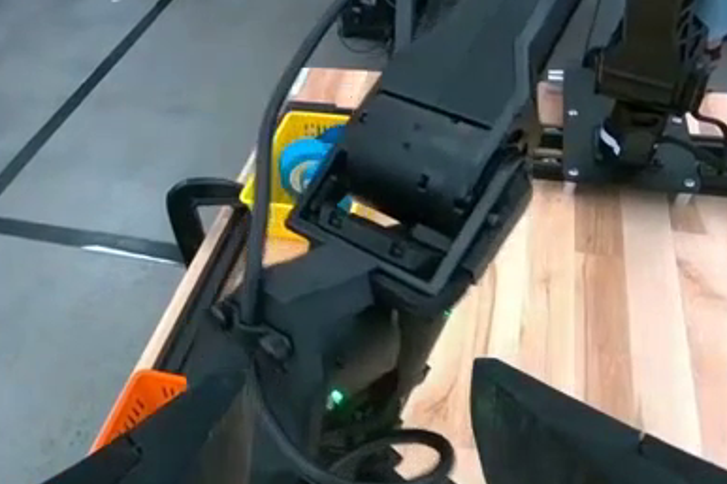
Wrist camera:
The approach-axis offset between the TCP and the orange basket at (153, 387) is 0.309 meters.
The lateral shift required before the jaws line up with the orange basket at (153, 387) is 0.131 meters left.
